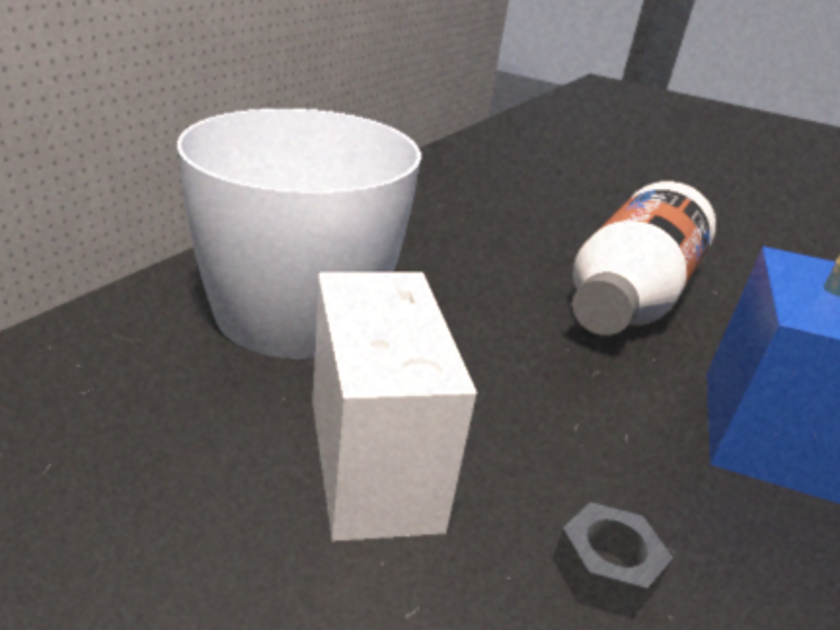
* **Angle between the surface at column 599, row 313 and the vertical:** 0 deg
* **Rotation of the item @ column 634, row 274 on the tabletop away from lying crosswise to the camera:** 60 deg
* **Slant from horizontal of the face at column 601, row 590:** 90 deg
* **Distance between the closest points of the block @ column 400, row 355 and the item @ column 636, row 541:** 0.039m
